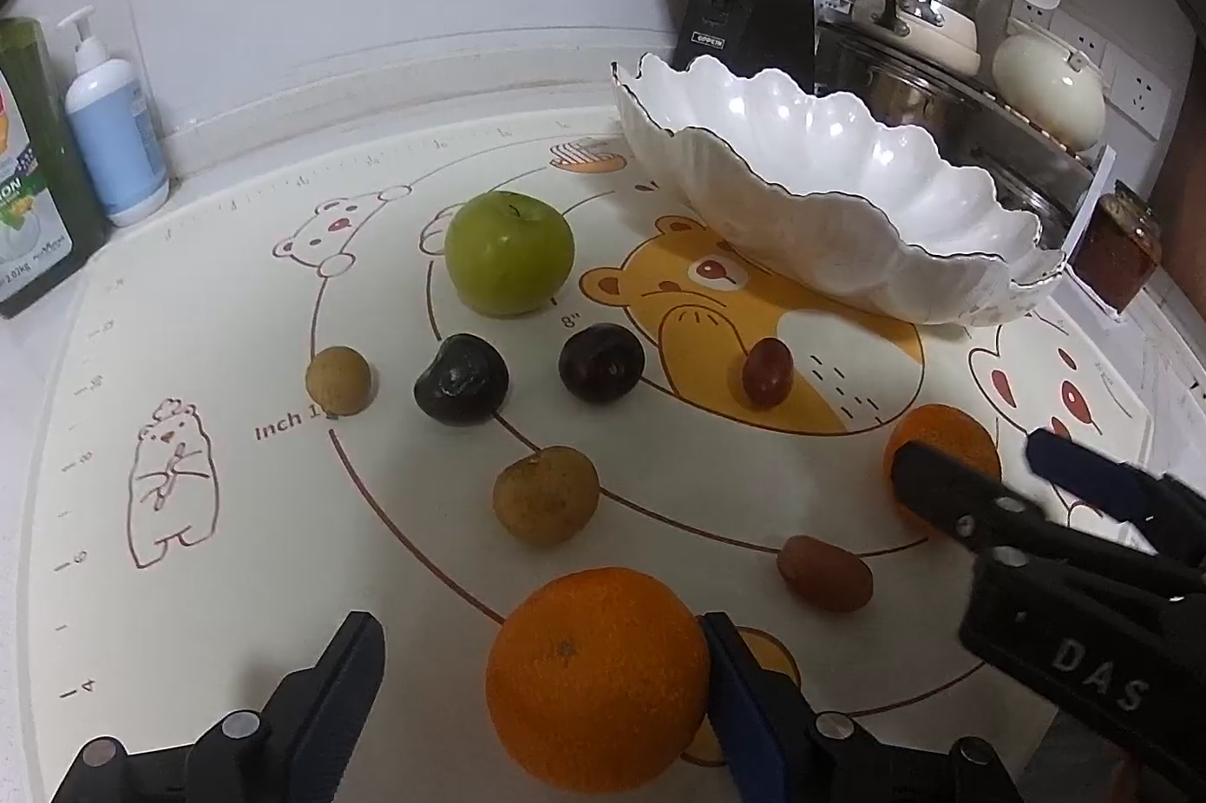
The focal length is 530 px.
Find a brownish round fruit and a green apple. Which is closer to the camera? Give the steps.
Brownish round fruit: pixel (547, 496), depth ≈ 13.2 cm
Green apple: pixel (509, 253), depth ≈ 17.3 cm
Comparison: 13.2 < 17.3
Closer: brownish round fruit
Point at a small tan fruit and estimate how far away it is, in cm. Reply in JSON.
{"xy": [338, 381], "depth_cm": 16.2}
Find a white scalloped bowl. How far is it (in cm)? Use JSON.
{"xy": [829, 179], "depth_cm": 30.1}
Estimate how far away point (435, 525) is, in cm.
15.2
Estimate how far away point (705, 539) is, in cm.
15.1
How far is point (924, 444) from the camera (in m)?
0.12
